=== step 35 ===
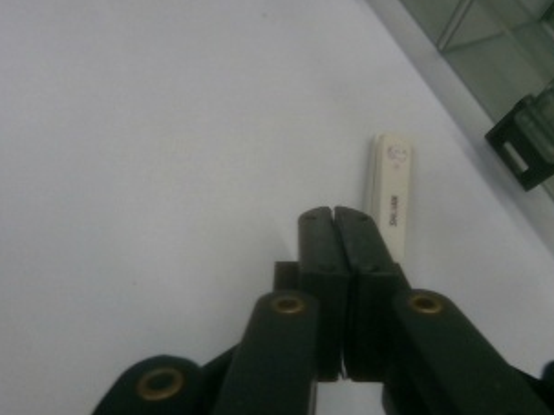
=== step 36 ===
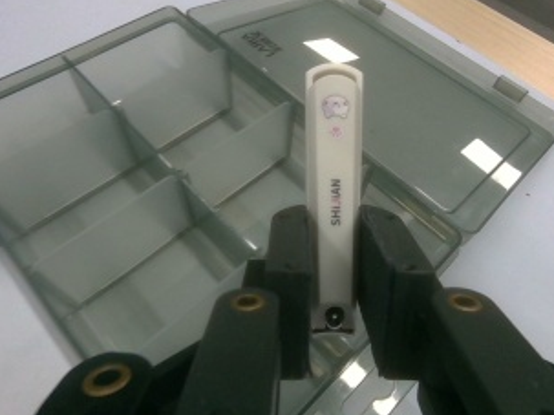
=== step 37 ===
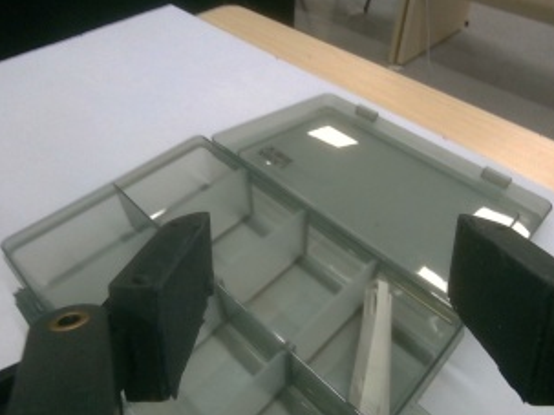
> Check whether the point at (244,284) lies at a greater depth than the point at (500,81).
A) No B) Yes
A
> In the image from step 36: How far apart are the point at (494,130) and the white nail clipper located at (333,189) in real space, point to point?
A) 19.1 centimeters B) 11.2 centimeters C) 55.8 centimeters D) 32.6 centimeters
A
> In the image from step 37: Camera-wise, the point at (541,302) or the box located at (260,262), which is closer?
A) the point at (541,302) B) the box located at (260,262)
A
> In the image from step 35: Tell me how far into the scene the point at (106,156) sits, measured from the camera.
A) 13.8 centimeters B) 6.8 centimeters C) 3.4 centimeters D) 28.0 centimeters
A
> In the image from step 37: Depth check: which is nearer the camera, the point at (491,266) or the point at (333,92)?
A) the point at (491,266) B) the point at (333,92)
A
